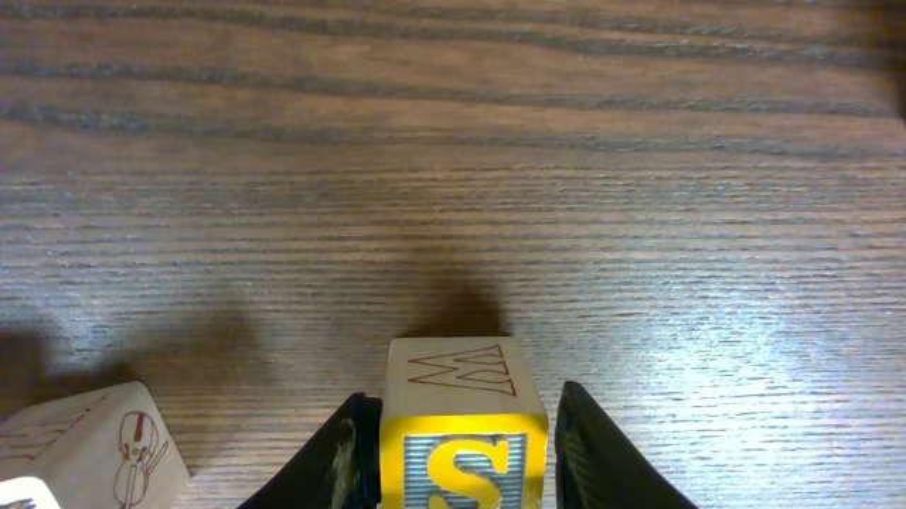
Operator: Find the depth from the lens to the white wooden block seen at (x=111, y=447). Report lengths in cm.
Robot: Roughly 9.4 cm.
